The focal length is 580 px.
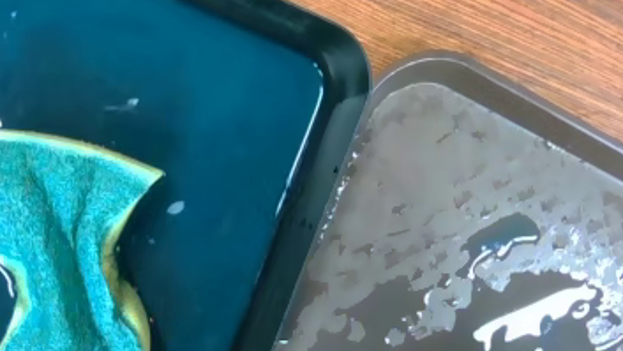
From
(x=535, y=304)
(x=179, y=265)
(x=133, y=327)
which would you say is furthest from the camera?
(x=535, y=304)

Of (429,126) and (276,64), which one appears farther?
(429,126)

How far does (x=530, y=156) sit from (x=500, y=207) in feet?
0.107

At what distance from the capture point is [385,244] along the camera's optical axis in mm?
295

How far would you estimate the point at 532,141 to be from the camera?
12.34 inches

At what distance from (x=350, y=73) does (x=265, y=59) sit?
42 mm

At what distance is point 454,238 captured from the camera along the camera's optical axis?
1.005 ft

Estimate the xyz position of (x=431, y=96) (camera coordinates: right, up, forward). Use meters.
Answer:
(0.061, 0.040, 0.295)

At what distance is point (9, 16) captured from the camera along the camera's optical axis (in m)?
0.239

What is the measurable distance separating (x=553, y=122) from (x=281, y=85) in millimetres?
147

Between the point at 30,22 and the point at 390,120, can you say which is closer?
the point at 30,22

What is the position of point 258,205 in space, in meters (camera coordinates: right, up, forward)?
(-0.025, -0.015, 0.274)

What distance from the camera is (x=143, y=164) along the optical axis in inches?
9.23

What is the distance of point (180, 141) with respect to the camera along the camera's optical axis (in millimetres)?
262

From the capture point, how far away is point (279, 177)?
0.276 meters

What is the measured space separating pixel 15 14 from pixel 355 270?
193 millimetres

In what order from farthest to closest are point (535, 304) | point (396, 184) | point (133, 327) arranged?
point (535, 304), point (396, 184), point (133, 327)

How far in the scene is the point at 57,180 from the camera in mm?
220

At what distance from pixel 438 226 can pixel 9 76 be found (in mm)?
215

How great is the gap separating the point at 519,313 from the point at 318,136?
158mm

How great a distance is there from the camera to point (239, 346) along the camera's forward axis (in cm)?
27.6

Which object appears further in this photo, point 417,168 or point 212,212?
point 417,168

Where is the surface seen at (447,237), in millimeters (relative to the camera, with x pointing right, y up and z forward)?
(72, -33, 305)
